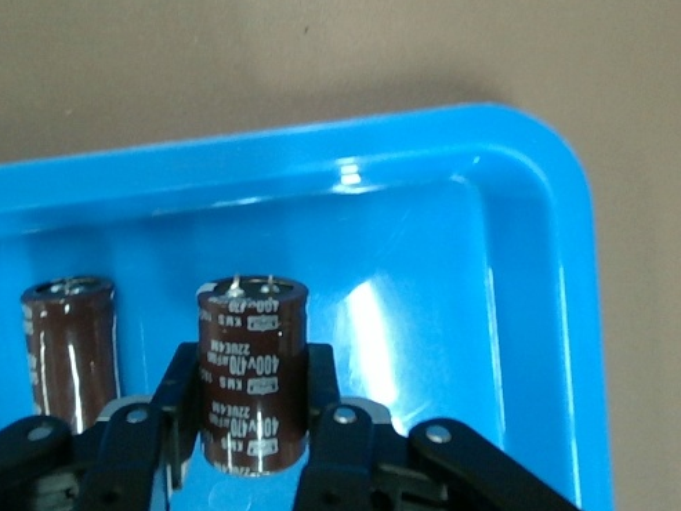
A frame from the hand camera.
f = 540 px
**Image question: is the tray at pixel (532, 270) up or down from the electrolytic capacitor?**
Up.

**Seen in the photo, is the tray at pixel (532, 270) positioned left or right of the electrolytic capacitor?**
Right.

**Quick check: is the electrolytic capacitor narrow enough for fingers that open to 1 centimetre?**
No.

